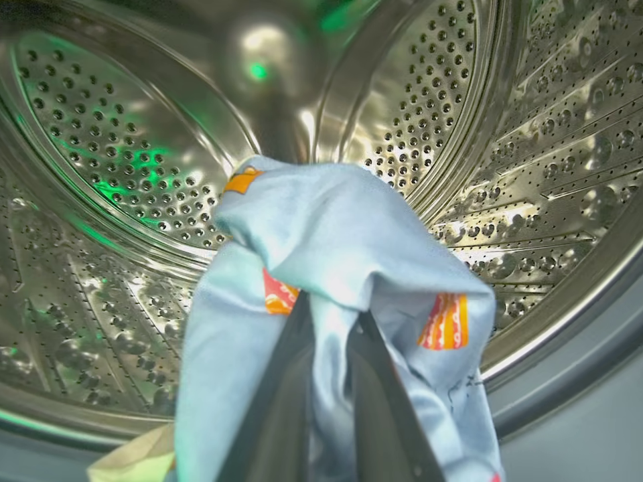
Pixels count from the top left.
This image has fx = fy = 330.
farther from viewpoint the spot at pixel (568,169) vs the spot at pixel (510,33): the spot at pixel (510,33)
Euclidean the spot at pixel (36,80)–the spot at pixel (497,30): 0.467 metres
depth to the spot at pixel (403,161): 0.404 metres
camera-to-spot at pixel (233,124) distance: 0.351 metres
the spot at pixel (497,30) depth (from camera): 0.337 metres
